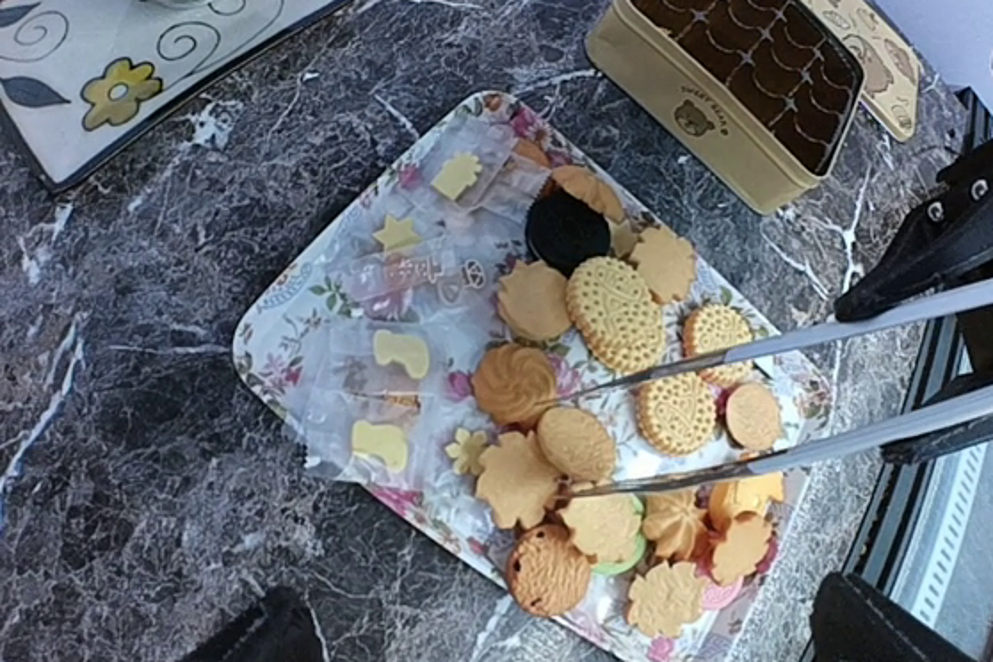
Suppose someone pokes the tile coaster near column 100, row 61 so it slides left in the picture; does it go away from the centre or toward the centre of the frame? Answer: away from the centre
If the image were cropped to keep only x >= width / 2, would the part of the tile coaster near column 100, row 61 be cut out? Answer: yes
